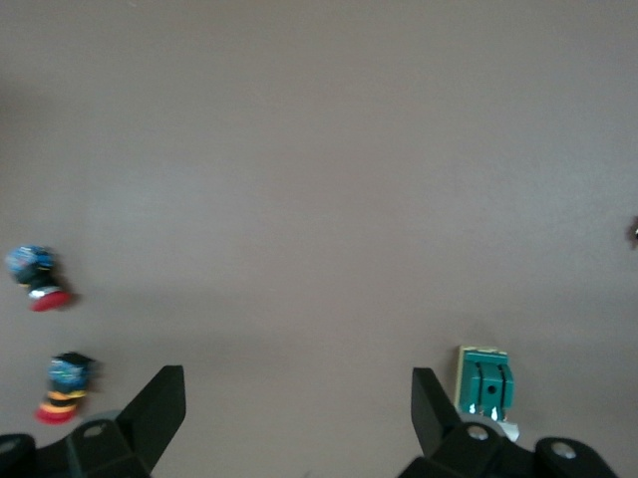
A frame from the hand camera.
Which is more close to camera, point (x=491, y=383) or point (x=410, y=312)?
point (x=491, y=383)
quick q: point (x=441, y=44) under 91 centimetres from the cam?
yes
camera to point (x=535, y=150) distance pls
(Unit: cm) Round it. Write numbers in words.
forty-two centimetres
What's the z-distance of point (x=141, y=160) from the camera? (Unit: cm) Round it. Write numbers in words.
forty-six centimetres
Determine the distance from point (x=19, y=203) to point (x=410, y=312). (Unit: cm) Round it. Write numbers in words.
fifty centimetres
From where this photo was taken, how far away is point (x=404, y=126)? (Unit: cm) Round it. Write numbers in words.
forty-three centimetres
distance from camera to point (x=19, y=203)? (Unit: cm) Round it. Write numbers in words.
forty-eight centimetres
